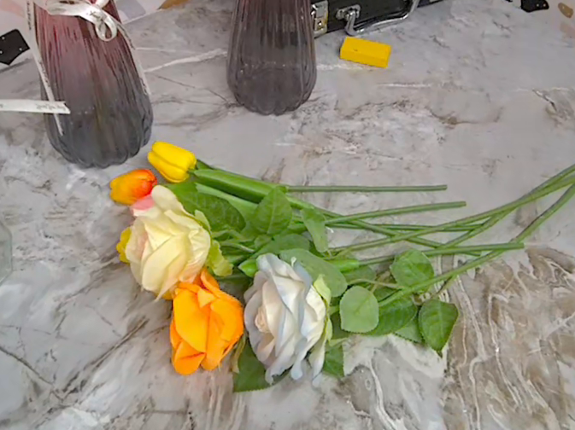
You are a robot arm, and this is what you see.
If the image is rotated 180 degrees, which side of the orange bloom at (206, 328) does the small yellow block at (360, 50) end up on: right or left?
Left.
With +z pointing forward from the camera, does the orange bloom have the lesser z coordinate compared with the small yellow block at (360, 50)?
Yes.
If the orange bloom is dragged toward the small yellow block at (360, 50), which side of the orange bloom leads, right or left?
Right.
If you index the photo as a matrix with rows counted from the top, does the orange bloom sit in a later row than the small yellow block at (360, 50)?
Yes.
